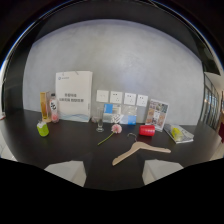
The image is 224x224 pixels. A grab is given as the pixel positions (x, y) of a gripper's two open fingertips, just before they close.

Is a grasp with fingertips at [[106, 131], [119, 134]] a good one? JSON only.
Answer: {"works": false, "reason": "misses"}

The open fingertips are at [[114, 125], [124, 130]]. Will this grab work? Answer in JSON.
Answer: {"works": false, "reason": "slips"}

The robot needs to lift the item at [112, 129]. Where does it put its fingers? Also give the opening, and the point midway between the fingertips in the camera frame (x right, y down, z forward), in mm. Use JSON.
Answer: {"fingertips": [[111, 127], [122, 132]], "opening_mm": 85, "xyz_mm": [27, 105, 526]}

